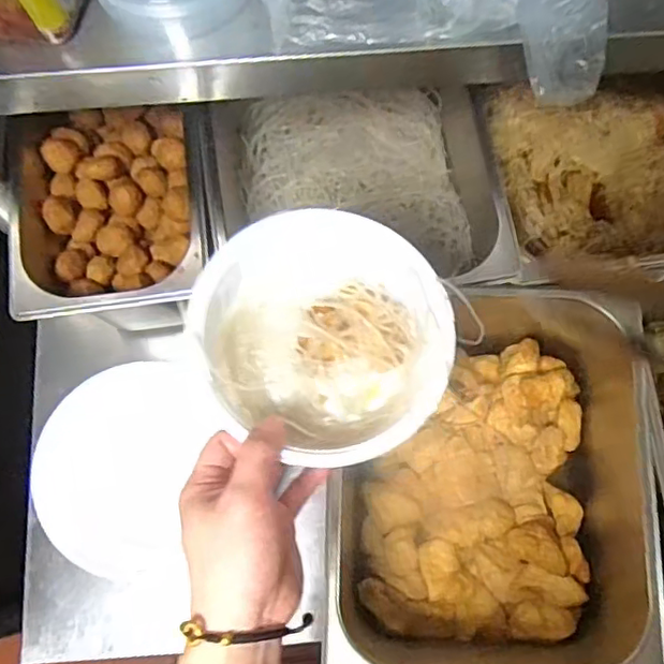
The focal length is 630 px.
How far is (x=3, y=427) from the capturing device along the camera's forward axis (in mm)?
675

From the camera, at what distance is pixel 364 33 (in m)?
0.45

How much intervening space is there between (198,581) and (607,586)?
38.0cm

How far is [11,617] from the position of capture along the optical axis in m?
0.65

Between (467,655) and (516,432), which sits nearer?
(467,655)

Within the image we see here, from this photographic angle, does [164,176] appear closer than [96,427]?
No

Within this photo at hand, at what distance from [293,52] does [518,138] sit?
321 millimetres

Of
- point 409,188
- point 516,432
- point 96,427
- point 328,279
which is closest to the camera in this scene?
point 328,279

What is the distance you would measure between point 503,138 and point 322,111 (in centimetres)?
19.5

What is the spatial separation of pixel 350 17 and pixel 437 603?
1.566 feet

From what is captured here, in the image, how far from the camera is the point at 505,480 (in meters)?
0.60

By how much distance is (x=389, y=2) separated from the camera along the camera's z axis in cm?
45.4

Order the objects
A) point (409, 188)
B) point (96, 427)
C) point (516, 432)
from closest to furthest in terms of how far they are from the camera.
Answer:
1. point (96, 427)
2. point (516, 432)
3. point (409, 188)

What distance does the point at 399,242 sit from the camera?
0.44 metres

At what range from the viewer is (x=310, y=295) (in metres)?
0.47

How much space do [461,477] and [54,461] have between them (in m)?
0.36

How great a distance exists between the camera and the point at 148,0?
0.46m

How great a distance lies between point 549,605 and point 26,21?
23.54 inches

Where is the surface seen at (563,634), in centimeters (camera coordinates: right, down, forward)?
(20.5, 26.7, 52.4)

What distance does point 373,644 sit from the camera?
0.55 meters

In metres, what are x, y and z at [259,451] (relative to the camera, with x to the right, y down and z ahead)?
(-0.041, 0.070, 0.368)

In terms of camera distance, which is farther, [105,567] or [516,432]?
[516,432]

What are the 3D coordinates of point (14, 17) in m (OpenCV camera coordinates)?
(-0.202, -0.199, 0.444)
